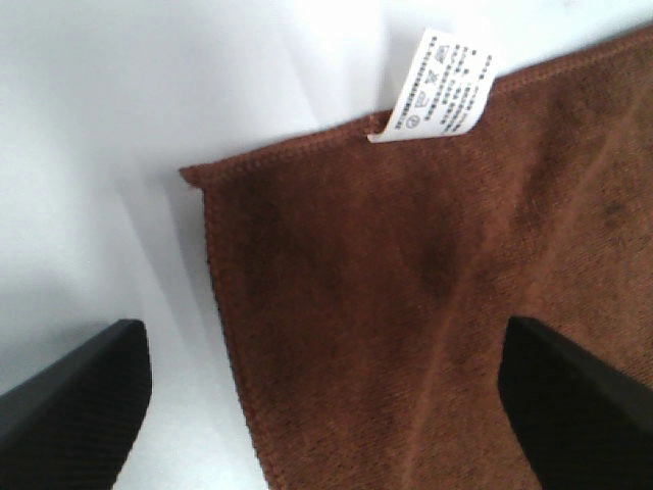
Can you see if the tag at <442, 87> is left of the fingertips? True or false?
False.
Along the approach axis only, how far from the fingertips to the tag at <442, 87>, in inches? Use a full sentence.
The gripper's remaining advance to be level with the tag at <442, 87> is 1.2 inches.
